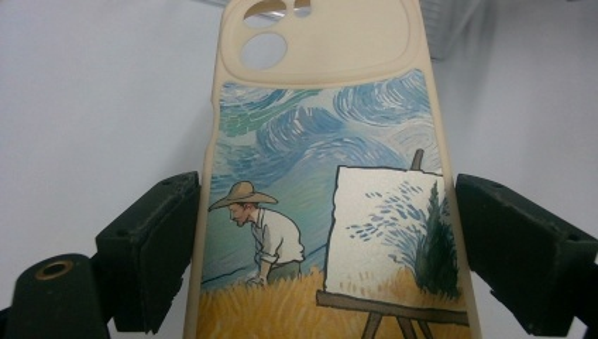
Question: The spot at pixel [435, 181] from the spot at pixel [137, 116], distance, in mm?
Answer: 208 mm

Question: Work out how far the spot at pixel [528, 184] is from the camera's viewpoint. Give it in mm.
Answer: 201 mm

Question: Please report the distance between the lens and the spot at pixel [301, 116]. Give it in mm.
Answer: 91 mm

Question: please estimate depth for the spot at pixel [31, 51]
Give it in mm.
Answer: 243 mm

